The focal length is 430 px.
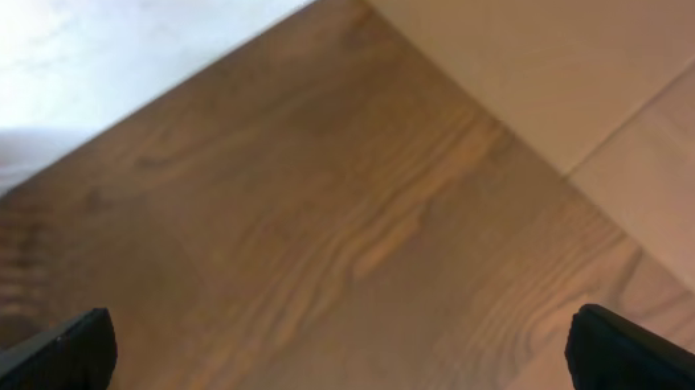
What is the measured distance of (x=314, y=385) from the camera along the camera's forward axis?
0.44m

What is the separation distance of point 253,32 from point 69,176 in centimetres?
30.2

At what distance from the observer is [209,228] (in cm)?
49.7

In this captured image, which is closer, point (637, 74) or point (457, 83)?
point (637, 74)

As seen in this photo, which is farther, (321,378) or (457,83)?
(457,83)

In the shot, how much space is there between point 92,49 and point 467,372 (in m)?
0.52

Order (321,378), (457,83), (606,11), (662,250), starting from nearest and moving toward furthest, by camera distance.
(606,11), (321,378), (662,250), (457,83)

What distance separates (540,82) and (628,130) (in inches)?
3.89

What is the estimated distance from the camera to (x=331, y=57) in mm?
585

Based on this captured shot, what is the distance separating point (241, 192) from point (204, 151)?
76 mm

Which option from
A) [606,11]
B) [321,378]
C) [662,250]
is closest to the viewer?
[606,11]

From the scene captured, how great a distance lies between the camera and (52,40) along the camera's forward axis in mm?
416

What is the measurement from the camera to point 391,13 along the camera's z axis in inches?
23.40

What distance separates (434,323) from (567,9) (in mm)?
333

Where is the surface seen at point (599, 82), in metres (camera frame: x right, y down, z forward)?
(0.243, -0.109, 0.413)

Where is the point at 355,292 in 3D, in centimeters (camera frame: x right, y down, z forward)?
(0.9, 10.7, 47.1)

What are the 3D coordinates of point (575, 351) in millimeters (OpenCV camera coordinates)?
(49, 33, 92)

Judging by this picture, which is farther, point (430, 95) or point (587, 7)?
point (430, 95)

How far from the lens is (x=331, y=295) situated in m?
0.47

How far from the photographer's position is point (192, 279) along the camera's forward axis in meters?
0.47

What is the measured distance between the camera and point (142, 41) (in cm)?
48.5

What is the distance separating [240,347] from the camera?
45.0 cm

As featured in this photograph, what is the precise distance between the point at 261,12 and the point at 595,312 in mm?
582
